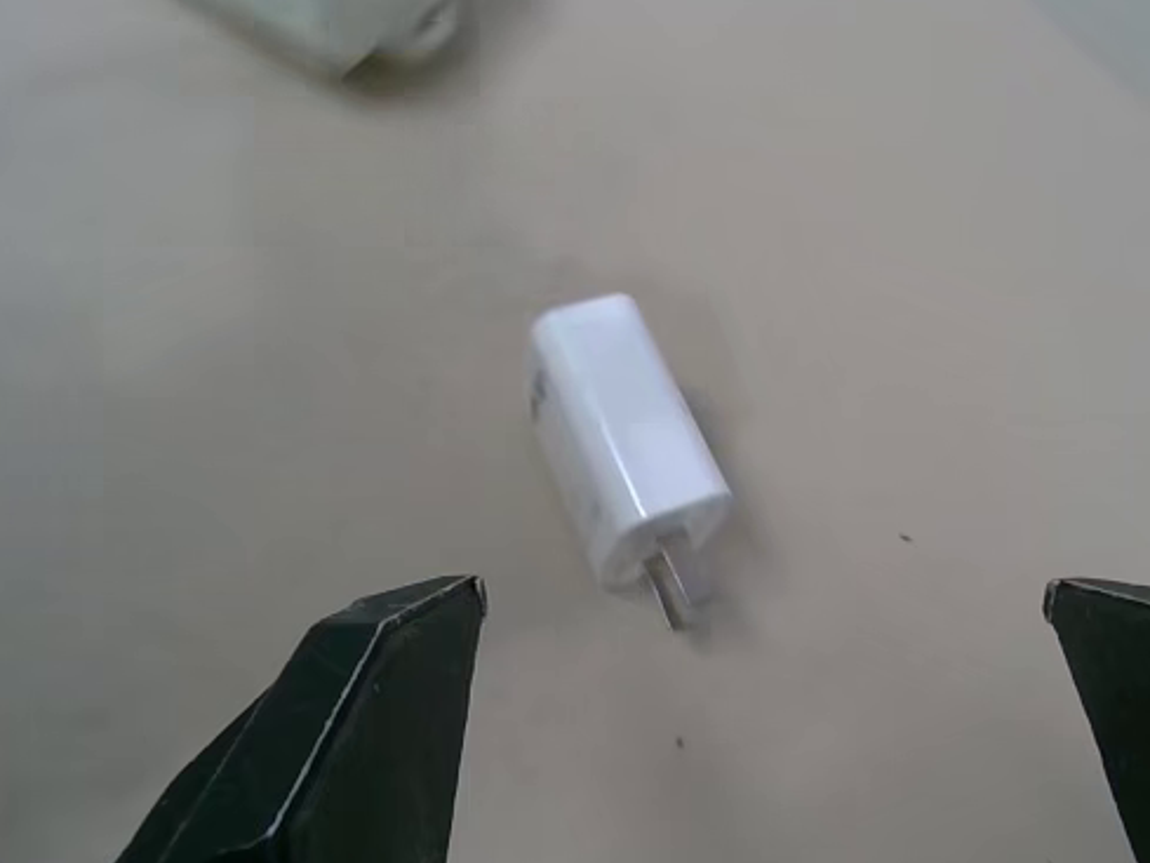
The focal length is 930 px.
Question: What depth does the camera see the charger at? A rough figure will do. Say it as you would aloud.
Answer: Eighteen centimetres.

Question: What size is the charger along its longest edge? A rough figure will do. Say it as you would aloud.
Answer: Seven centimetres.

